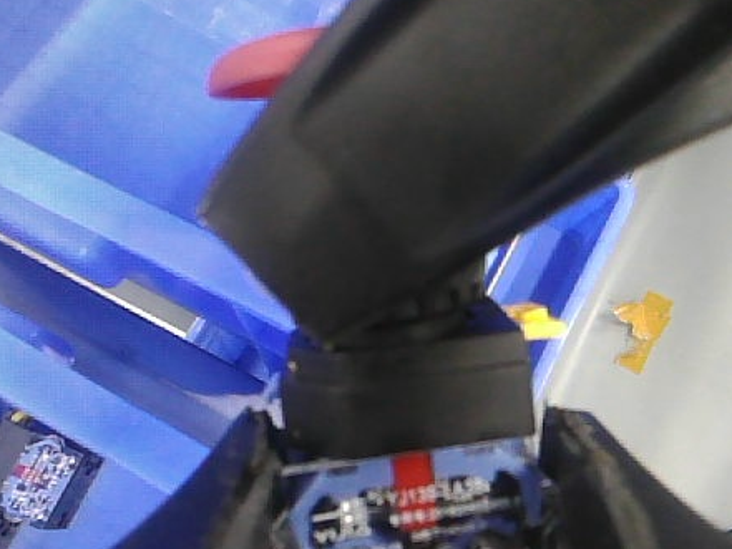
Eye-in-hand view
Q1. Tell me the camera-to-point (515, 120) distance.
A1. 96 millimeters

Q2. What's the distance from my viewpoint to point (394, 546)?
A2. 106 millimeters

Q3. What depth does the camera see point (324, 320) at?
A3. 104 millimeters

